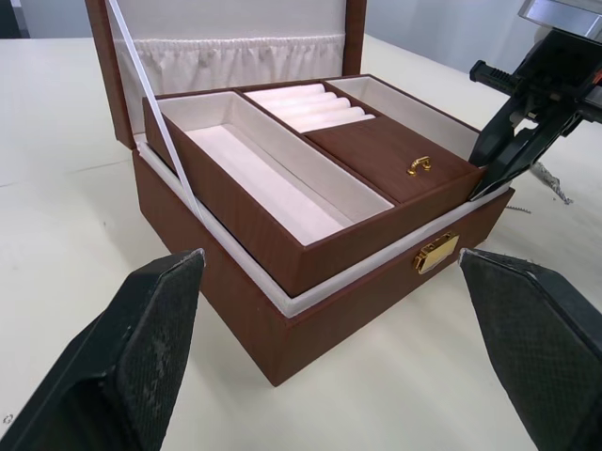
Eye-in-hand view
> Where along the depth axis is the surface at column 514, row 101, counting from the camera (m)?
It's about 0.234 m away.
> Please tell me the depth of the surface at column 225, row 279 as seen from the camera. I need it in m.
Roughly 0.186 m from the viewpoint.
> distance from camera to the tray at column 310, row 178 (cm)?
Maybe 22.8 cm.
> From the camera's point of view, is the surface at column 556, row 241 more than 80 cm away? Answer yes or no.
No.
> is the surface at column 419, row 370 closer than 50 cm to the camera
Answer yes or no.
Yes.
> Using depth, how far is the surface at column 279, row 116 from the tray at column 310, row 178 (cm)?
Roughly 6.5 cm in a straight line.
